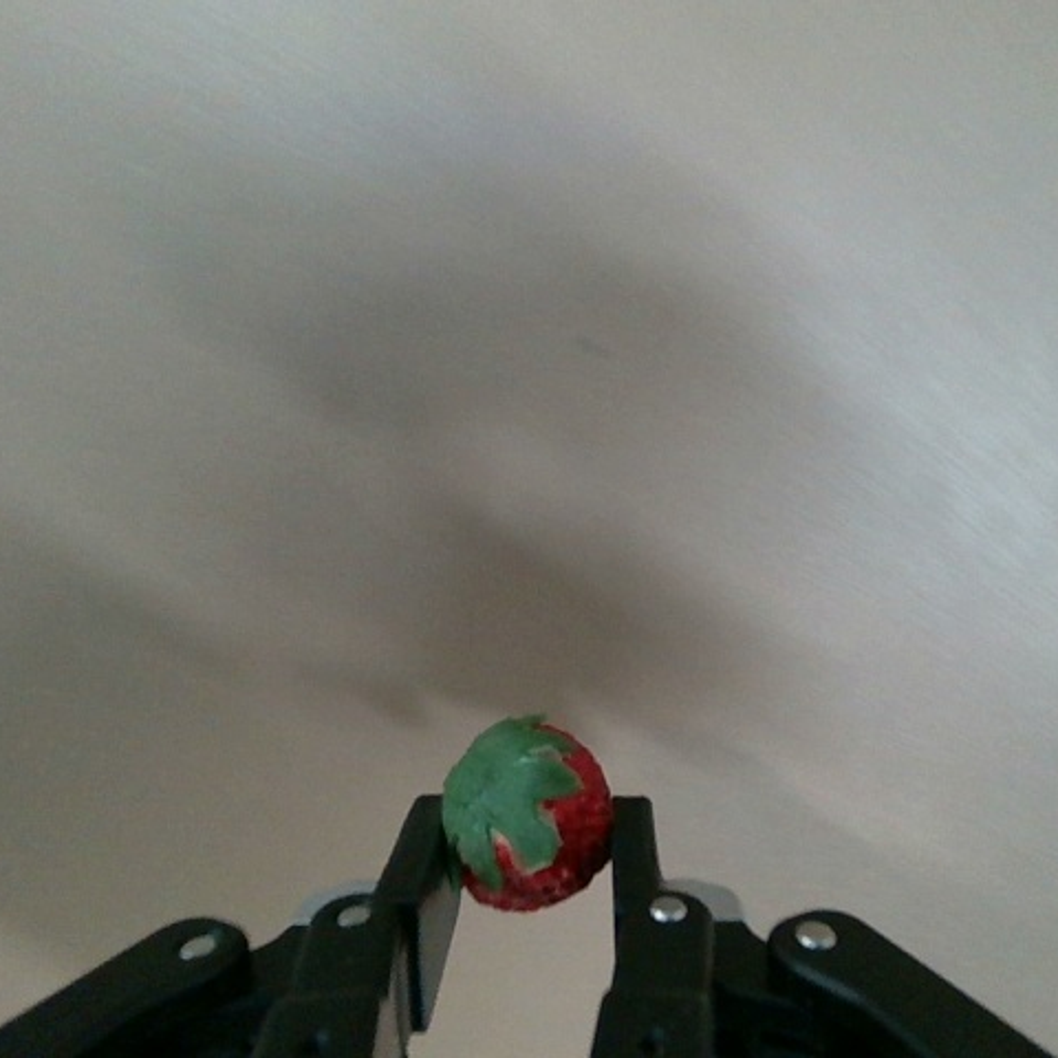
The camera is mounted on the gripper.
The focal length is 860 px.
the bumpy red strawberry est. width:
2.8 centimetres
